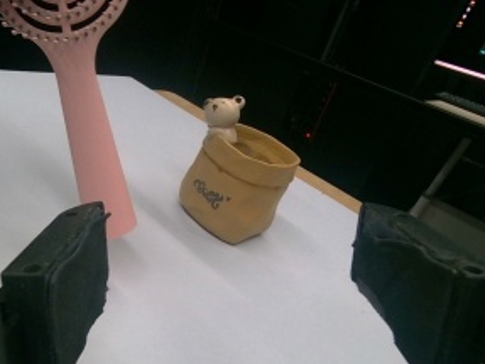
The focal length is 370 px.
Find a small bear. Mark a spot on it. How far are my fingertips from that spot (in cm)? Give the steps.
Where the fingertips would meet: at (227, 222), depth ~ 11.2 cm
Small bear: at (220, 107), depth ~ 27.7 cm
Forward = object depth - fingertip depth = 27.7 - 11.2 = 16.5 cm
Right of the fingertips ~ 0.8 cm
Down from the fingertips ~ -7.7 cm
Distance = sqrt(forward**2 + right**2 + down**2) = sqrt(16.5**2 + 0.8**2 + (-7.7)**2) = 18.2 cm
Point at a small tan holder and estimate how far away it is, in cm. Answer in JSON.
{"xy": [237, 180], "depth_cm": 27.5}
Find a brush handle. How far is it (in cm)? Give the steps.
Position in the image: (93, 149)
Edge pixels: (70, 52), (115, 238)
Size in pixels = sqrt((115 - 70)**2 + (238 - 52)**2) = 191 px
Actual size ~ 10.1 cm
Depth = focal length * actual size / size in pixels = 370 * 10.1 / 191 = 19.6 cm
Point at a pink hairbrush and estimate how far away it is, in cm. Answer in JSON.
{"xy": [66, 24], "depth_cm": 18.0}
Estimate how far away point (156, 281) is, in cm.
24.2
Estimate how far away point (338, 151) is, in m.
1.783
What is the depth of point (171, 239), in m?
0.286
